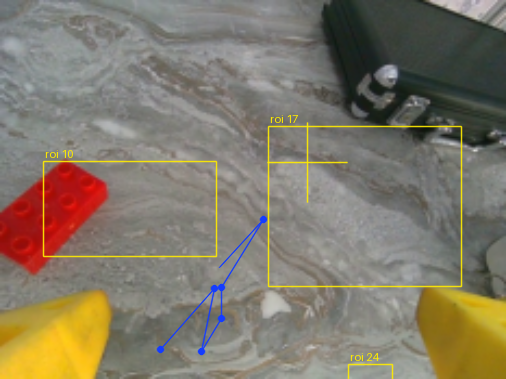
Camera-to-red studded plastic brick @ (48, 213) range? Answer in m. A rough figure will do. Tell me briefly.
That's 0.18 m.
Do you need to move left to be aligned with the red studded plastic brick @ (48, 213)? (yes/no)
yes
